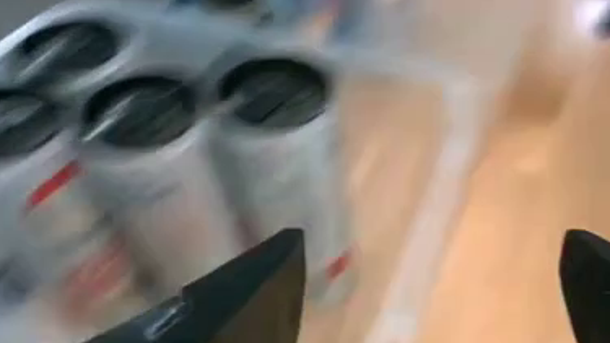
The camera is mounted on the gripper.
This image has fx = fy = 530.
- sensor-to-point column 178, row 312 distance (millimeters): 73
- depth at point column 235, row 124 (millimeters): 238
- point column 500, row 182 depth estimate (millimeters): 404
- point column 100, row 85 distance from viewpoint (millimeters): 266
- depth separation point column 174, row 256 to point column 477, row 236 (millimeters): 99
